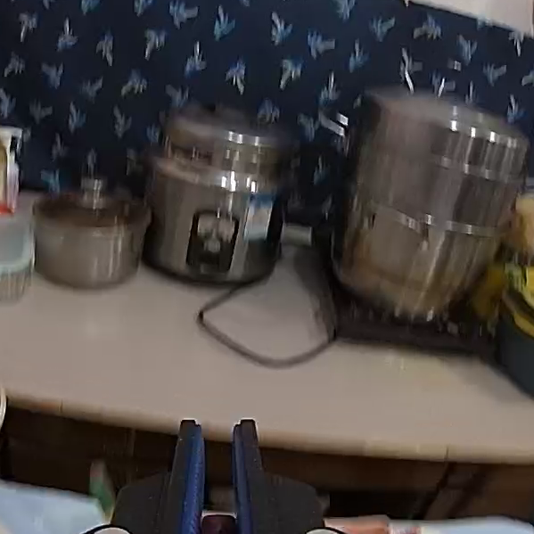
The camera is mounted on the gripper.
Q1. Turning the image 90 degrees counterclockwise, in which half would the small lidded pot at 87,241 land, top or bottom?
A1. bottom

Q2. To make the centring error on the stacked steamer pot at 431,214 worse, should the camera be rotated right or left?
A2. left

